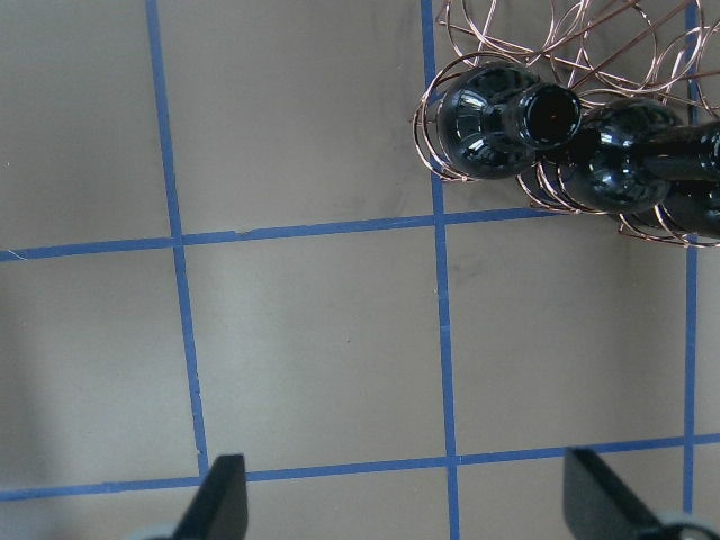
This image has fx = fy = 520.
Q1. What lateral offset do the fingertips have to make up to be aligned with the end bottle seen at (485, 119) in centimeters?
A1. 6 cm right

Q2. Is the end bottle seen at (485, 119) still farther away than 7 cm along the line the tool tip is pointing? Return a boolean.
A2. true

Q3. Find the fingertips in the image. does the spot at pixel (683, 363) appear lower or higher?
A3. higher

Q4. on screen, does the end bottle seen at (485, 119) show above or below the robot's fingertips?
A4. above

